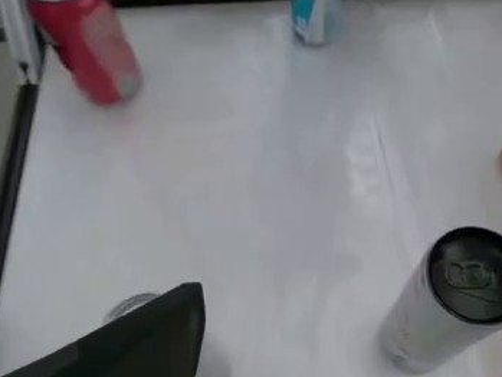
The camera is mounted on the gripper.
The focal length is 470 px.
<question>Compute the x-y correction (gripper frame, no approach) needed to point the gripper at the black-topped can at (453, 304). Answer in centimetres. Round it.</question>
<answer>Aligning the claw with the black-topped can at (453, 304) in the gripper frame takes 6 cm to the right and 6 cm down.</answer>
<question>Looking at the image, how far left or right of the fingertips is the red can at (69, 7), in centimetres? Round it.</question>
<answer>21 cm to the left to line up with the red can at (69, 7).</answer>
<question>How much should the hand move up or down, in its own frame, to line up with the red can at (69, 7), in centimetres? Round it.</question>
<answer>The up/down offset of the red can at (69, 7) from the tool axis, in the gripper's frame, is 10 cm up.</answer>
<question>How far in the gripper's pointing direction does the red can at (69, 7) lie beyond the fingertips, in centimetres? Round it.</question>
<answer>Estimated 32 cm.</answer>
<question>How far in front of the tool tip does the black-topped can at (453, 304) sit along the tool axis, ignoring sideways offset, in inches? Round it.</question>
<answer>Around 5 in forward.</answer>
